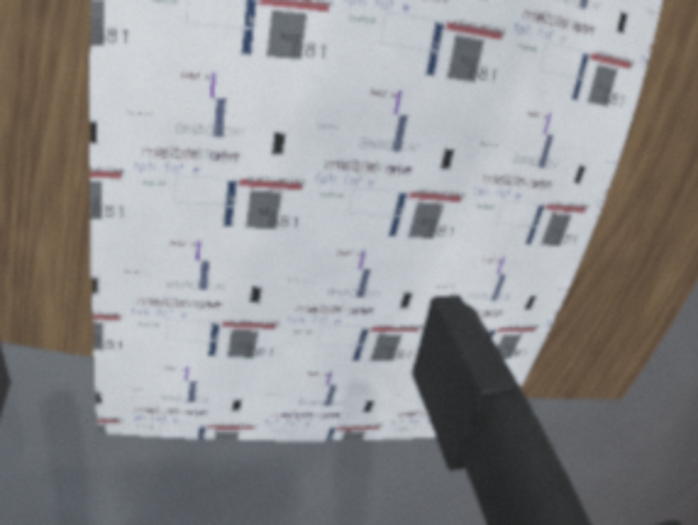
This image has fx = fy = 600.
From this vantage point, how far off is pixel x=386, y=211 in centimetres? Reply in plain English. Maybe 22.5 cm.
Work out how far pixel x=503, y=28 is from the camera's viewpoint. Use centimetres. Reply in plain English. I'd say 19.6 cm.
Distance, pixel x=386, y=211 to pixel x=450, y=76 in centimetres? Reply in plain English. Looks like 5.5 cm.
